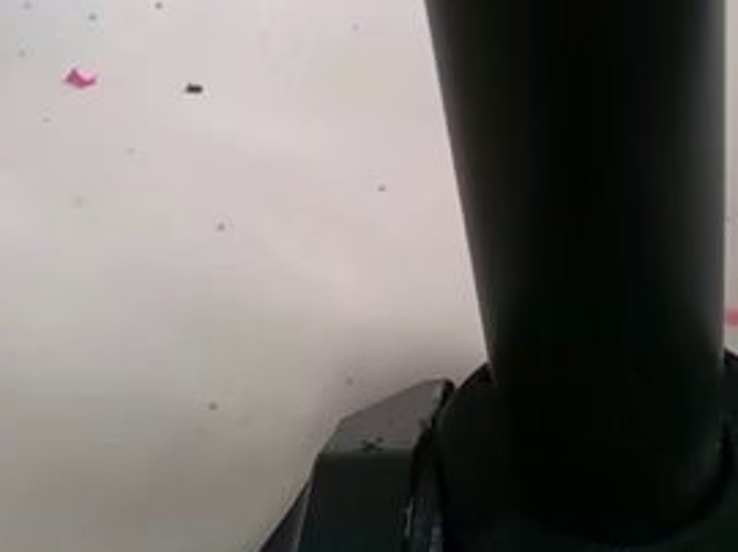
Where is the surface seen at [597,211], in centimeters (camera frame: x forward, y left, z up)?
(6.0, -1.3, 0.4)

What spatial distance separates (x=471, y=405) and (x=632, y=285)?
23 millimetres

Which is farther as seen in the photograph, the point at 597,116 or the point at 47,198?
the point at 47,198

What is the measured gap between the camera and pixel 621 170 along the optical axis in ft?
0.192

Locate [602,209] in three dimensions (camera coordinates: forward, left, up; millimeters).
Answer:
(60, -13, 4)

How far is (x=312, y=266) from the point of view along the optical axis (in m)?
0.127

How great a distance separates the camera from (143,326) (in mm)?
122

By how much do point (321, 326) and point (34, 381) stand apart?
0.101 feet

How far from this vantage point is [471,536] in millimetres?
73

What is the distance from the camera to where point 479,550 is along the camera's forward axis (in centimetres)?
7.2

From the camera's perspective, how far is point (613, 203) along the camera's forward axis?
0.195 ft

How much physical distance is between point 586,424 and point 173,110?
9.7cm

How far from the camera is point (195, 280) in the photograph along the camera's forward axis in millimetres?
127

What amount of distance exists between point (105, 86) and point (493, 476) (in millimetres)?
101

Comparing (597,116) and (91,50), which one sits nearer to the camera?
(597,116)

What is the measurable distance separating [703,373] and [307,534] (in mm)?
28

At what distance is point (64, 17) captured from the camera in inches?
6.68

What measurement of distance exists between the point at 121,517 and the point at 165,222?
42 millimetres

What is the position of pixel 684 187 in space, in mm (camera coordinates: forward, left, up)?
(60, -18, 5)

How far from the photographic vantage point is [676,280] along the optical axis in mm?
63
